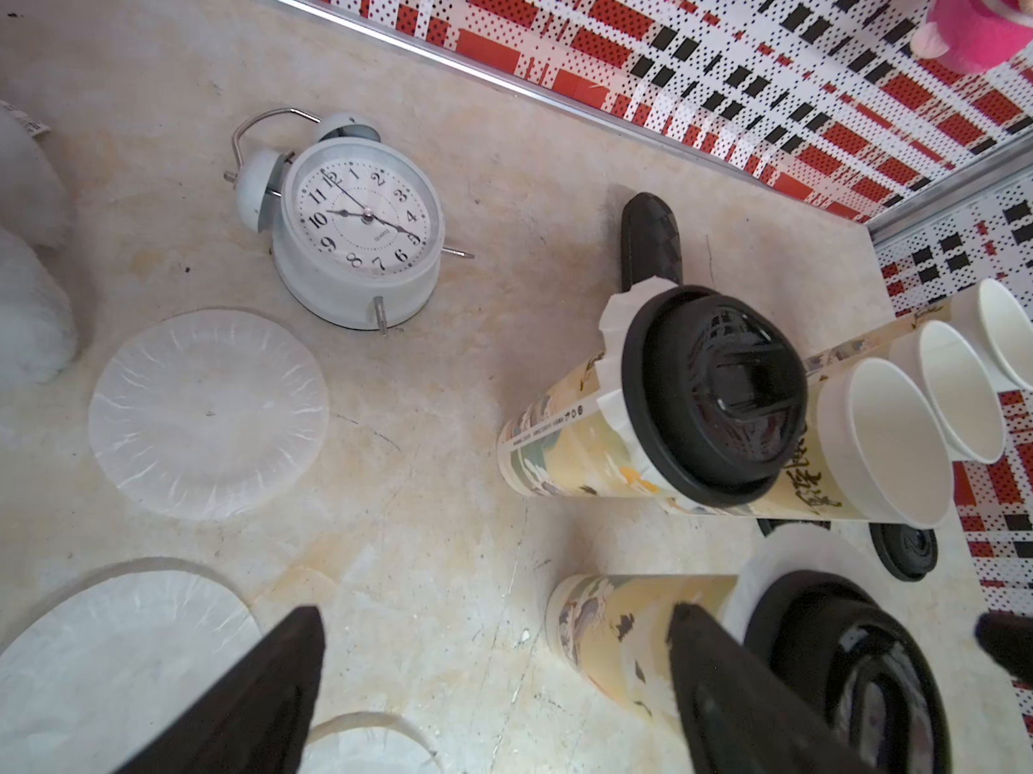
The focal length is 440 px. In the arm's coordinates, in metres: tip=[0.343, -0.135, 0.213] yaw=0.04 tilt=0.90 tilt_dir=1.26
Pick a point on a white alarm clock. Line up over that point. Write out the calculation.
White alarm clock: pixel (348, 205)
Spot straight below the gripper: (365, 582)
Offset right in the image ≈ -0.039 m
Offset up in the image ≈ 0.217 m
Image right, in the arm's axes = (cos(yaw), sin(yaw)) = (cos(0.04), sin(0.04)) = (0.999, 0.040)
Image up, in the arm's axes = (-sin(yaw), cos(yaw)) = (-0.040, 0.999)
Move = offset right · image right + offset up · image up = -0.039 · (0.999, 0.040) + 0.217 · (-0.040, 0.999) = (-0.048, 0.215) m
New position = tip + move = (0.343, -0.135) + (-0.048, 0.215) = (0.295, 0.080) m
Distance to move = √((-0.048)² + 0.215²) = 0.220 m
Lined up to begin with (within 0.02 m)? 0.220 ≥ 0.02, so no
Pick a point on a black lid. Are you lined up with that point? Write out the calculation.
Black lid: pixel (714, 377)
Spot straight below the gripper: (365, 582)
Offset right in the image ≈ 0.100 m
Offset up in the image ≈ 0.075 m
Image right, in the arm's axes = (cos(yaw), sin(yaw)) = (cos(0.04), sin(0.04)) = (0.999, 0.040)
Image up, in the arm's axes = (-sin(yaw), cos(yaw)) = (-0.040, 0.999)
Move = offset right · image right + offset up · image up = 0.100 · (0.999, 0.040) + 0.075 · (-0.040, 0.999) = (0.097, 0.079) m
New position = tip + move = (0.343, -0.135) + (0.097, 0.079) = (0.440, -0.056) m
Distance to move = √(0.097² + 0.079²) = 0.125 m
Lined up (within 0.02 m)? 0.125 ≥ 0.02, so no
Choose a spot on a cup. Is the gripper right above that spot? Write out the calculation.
Cup: pixel (942, 350)
Spot straight below the gripper: (365, 582)
Offset right in the image ≈ 0.355 m
Offset up in the image ≈ 0.140 m
Image right, in the arm's axes = (cos(yaw), sin(yaw)) = (cos(0.04), sin(0.04)) = (0.999, 0.040)
Image up, in the arm's axes = (-sin(yaw), cos(yaw)) = (-0.040, 0.999)
Move = offset right · image right + offset up · image up = 0.355 · (0.999, 0.040) + 0.140 · (-0.040, 0.999) = (0.349, 0.154) m
New position = tip + move = (0.343, -0.135) + (0.349, 0.154) = (0.692, 0.019) m
Distance to move = √(0.349² + 0.154²) = 0.381 m
Lined up (within 0.02 m)? 0.381 ≥ 0.02, so no
